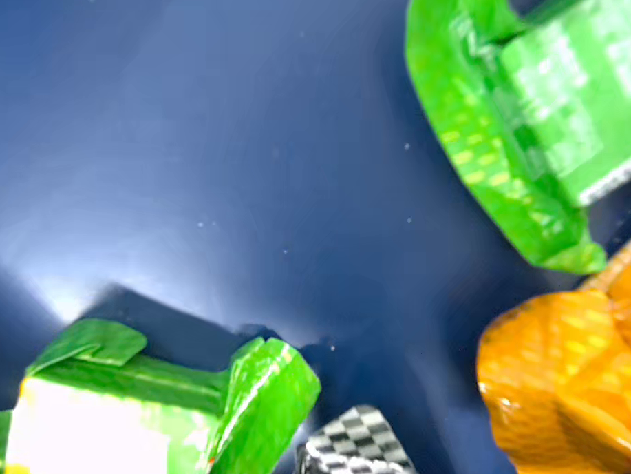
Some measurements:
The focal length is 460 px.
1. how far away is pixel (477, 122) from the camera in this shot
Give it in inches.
Approximately 3.3 in.
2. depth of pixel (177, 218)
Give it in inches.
Approximately 4.1 in.
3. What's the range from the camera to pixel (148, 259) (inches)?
Approximately 4.2 in.
